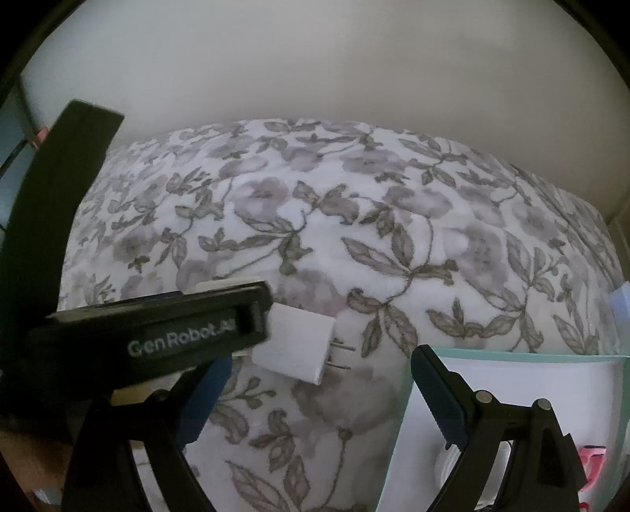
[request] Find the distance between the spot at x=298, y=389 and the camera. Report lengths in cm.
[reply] I'd estimate 14.5 cm.
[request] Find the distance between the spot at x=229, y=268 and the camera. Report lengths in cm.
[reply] I'd estimate 19.5 cm.
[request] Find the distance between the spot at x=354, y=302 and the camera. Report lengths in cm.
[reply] I'd estimate 17.0 cm.
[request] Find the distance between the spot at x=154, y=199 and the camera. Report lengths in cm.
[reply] I'd estimate 26.8 cm.
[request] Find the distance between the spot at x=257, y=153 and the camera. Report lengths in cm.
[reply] I'd estimate 28.1 cm.
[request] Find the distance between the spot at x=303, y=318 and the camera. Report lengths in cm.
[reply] I'd estimate 14.3 cm.
